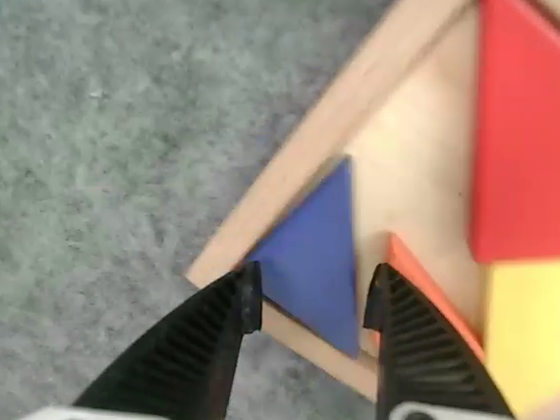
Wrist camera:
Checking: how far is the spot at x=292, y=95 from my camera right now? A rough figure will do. It's roughly 5 inches from the lens.
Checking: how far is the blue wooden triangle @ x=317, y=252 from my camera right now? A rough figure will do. It's roughly 5 inches from the lens.
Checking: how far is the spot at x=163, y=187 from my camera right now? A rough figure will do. It's roughly 5 inches from the lens.
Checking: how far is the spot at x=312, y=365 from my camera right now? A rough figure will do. It's roughly 6 inches from the lens.
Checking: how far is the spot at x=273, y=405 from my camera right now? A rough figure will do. It's roughly 7 inches from the lens.
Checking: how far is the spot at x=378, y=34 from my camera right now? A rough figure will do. It's roughly 4 inches from the lens.
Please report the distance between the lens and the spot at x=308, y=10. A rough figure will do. Somewhere near 4 inches.
